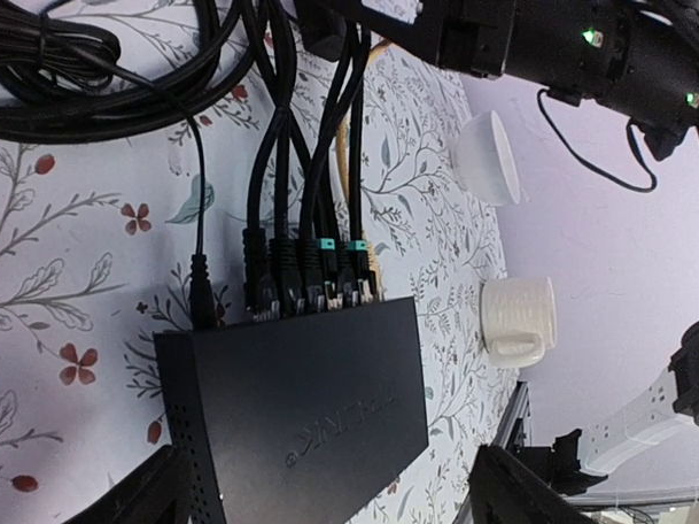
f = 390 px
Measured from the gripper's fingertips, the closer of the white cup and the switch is the switch.
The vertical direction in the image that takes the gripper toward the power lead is up.
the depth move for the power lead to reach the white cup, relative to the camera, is farther
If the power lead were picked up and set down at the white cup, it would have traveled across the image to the right.
